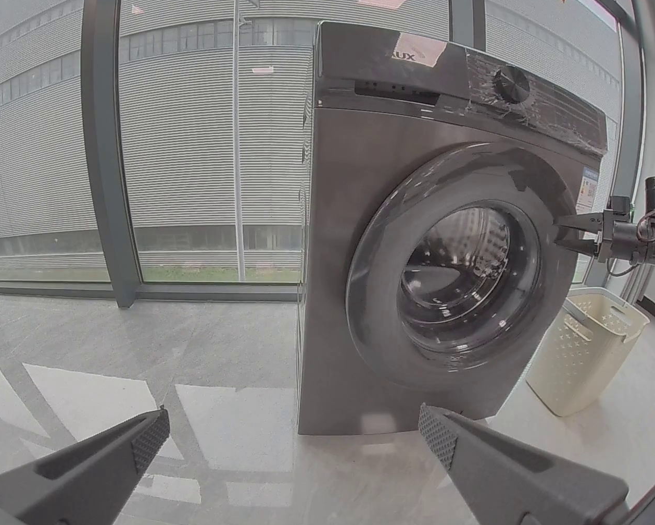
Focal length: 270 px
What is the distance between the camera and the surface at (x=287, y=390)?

750 mm

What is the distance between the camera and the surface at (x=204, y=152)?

980 mm

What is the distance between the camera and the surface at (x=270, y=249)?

1194 mm

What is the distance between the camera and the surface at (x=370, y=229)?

393 mm

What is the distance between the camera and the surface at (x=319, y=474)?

524 mm

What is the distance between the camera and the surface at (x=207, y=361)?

814 mm

